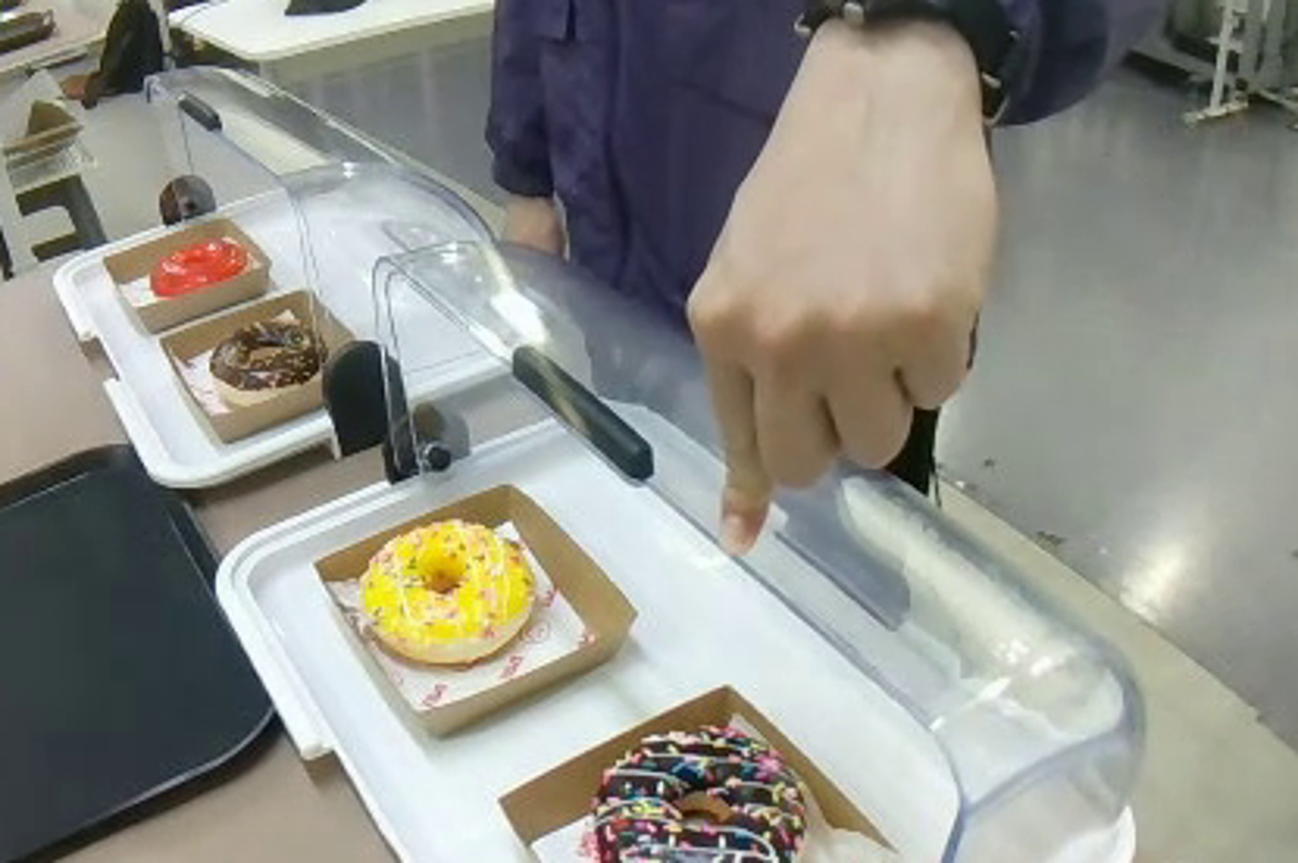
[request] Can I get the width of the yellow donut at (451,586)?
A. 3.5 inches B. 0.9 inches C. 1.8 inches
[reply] A.
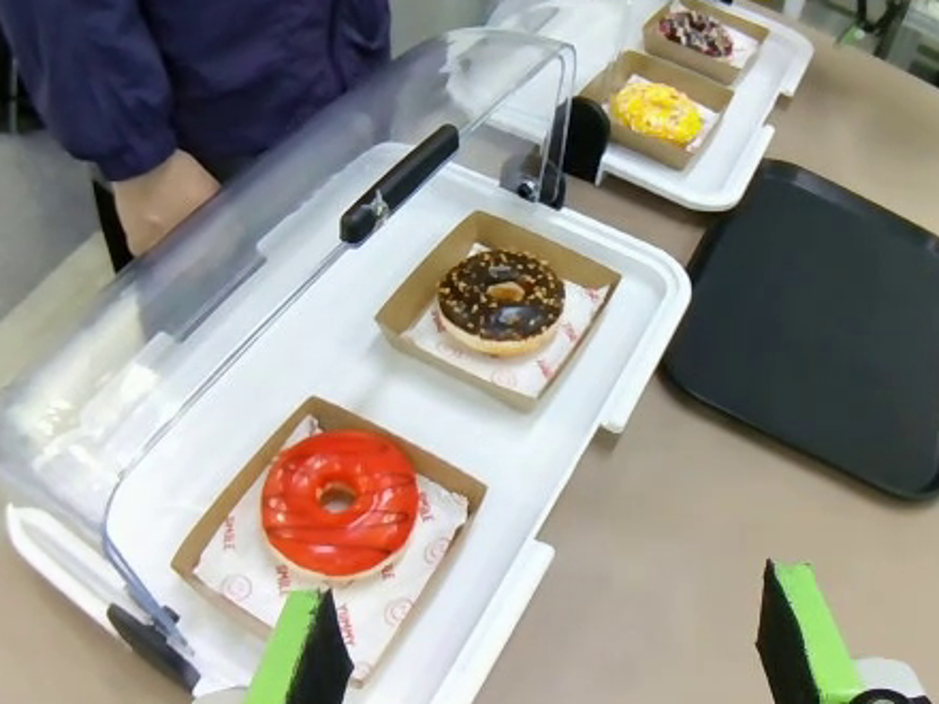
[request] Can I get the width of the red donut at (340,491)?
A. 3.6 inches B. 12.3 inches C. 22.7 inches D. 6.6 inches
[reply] A.
